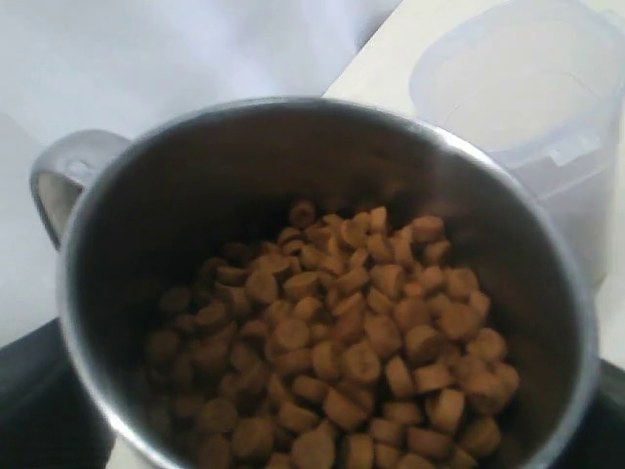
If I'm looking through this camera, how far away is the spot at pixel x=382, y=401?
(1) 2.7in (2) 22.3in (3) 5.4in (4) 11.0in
1
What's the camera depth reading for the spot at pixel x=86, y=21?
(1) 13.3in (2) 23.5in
1
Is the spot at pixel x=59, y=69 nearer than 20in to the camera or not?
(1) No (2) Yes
2
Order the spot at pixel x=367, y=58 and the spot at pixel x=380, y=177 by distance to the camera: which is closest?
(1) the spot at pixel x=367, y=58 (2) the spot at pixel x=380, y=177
2
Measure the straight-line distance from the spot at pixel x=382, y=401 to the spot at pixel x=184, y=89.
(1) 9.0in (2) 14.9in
2
